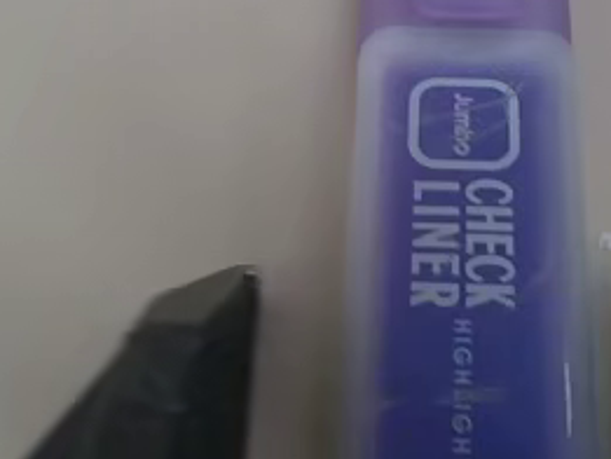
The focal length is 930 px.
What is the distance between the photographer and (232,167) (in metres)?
0.119

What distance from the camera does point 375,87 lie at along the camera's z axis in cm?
10.8

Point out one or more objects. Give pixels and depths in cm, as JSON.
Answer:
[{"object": "purple marker", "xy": [476, 392], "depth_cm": 8.6}]

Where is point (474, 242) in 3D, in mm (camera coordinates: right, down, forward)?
(17, 1, 94)

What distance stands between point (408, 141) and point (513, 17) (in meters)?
0.021

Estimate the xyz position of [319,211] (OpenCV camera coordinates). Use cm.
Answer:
(0.2, -0.2, 11.4)

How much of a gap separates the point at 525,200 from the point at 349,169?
0.028 metres

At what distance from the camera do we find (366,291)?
95 mm

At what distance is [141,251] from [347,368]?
34 mm

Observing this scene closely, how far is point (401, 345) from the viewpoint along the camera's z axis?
90 millimetres

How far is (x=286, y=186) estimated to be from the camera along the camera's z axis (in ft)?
0.382

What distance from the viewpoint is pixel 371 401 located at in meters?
0.088

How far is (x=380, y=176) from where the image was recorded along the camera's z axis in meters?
0.101

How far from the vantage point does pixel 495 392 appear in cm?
8.6

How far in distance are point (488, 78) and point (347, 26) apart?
0.102ft
